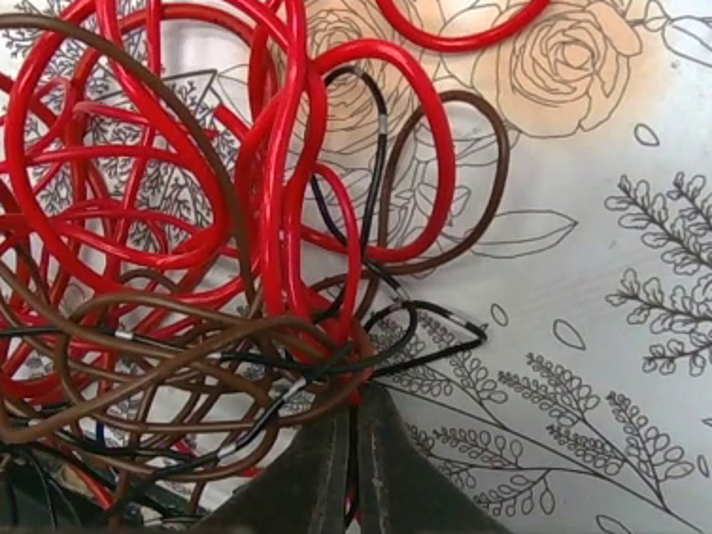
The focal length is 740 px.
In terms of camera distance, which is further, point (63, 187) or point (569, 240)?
point (63, 187)

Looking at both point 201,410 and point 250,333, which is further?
point 201,410

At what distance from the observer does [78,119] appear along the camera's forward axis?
0.169 m

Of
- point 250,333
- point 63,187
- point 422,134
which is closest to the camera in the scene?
point 250,333

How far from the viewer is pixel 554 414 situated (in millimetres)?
136

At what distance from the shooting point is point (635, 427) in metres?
0.130

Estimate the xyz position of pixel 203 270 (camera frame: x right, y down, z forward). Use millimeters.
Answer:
(-33, 1, 160)

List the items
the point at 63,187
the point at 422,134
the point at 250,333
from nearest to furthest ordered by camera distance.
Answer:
1. the point at 250,333
2. the point at 422,134
3. the point at 63,187

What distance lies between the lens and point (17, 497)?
20.9cm

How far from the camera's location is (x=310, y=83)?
120mm

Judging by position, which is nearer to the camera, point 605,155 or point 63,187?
point 605,155

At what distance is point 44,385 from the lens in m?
0.163

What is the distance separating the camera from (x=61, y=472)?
0.200 metres

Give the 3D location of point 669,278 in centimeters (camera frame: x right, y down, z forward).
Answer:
(5.3, 0.2, 12.5)

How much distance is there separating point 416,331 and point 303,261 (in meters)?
0.028

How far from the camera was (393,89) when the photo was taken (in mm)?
142

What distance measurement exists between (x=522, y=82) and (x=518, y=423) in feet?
0.205

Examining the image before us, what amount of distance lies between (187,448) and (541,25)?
0.119 metres

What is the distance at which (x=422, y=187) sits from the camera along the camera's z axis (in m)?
0.142

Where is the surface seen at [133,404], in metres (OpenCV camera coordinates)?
(-0.054, 0.033, 0.178)

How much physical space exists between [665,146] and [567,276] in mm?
27

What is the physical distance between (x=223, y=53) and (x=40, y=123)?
0.175 feet
